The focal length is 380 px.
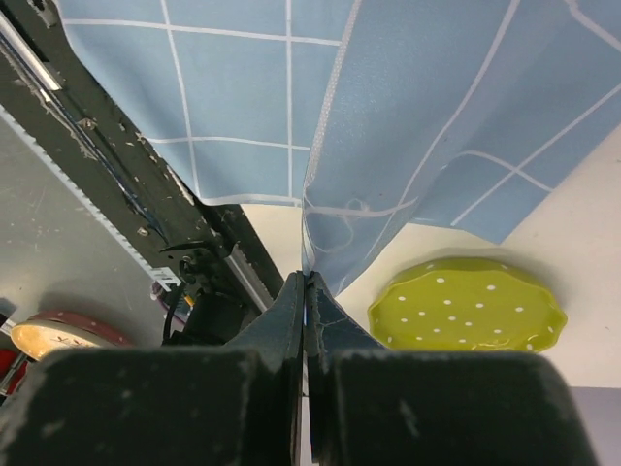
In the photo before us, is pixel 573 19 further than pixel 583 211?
No

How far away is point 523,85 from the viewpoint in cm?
23.3

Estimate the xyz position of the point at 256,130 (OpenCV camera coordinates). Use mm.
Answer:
(-42, -82, 298)

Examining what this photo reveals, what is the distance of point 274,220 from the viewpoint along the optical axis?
0.369 metres

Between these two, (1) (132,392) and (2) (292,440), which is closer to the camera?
(1) (132,392)

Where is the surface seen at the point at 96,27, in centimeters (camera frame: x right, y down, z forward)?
(-14.5, -14.0, 25.5)

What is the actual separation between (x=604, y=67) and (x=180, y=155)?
300 millimetres

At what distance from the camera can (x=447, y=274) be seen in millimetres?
364

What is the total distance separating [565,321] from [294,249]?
27.3 centimetres

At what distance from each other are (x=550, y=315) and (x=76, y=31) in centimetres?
47.0

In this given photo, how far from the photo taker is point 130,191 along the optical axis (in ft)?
1.210

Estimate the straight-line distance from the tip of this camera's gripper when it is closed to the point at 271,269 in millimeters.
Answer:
302

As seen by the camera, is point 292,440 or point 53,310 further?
point 53,310

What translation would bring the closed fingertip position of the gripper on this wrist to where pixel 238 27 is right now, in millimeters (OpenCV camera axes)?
(-45, -150, 94)

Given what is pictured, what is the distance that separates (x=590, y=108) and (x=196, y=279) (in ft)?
1.332

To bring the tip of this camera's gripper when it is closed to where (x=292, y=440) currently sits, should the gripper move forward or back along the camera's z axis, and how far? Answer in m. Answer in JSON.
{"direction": "back", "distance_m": 0.080}

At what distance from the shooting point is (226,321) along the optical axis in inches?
16.95

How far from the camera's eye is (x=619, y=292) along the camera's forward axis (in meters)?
0.355

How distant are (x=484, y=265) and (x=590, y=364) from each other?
0.248 metres

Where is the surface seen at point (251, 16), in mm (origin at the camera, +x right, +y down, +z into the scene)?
(-37, -137, 237)

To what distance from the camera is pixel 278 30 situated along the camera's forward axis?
240 mm

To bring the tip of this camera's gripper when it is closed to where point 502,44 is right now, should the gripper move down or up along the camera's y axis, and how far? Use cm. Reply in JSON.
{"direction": "up", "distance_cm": 12.2}

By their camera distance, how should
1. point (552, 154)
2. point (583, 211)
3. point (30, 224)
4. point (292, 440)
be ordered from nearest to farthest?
point (292, 440) < point (552, 154) < point (583, 211) < point (30, 224)

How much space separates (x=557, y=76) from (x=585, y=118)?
0.038m

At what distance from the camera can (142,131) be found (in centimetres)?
30.3

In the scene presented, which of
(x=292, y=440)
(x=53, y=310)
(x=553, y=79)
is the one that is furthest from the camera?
(x=53, y=310)

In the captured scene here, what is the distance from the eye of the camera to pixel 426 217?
0.319 m
